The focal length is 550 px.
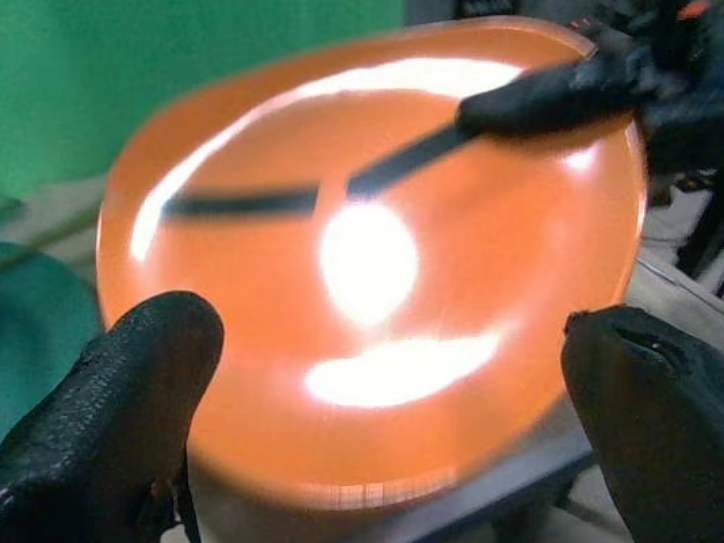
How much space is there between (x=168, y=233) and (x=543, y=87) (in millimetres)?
173

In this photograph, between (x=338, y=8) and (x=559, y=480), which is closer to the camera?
(x=559, y=480)

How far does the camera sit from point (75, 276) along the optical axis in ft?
0.909

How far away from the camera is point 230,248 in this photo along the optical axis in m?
0.249

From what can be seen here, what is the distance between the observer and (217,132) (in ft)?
0.968

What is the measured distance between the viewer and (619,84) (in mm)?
217

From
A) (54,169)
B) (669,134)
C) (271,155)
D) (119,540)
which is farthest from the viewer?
(54,169)

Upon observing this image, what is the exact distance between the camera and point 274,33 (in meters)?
0.416

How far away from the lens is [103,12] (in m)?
0.360

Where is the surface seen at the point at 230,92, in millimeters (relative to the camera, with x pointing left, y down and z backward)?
(72, -96, -298)

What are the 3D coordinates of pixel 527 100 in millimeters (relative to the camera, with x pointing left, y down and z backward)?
(-68, -70, -233)

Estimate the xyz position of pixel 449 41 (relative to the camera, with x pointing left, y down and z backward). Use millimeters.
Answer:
(-44, -116, -284)

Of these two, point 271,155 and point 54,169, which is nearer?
point 271,155

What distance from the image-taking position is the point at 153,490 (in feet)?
0.237

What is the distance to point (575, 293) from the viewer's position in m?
0.193

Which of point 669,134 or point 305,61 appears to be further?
point 305,61

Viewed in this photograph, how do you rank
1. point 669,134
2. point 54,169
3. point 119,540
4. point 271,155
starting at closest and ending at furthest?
point 119,540 → point 669,134 → point 271,155 → point 54,169

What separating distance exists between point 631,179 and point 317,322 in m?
0.128

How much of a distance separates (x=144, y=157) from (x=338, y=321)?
0.450ft

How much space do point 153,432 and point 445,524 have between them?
0.561 ft

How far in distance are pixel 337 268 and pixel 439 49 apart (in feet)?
0.440

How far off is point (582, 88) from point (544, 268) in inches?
2.98

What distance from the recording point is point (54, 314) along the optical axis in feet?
0.887
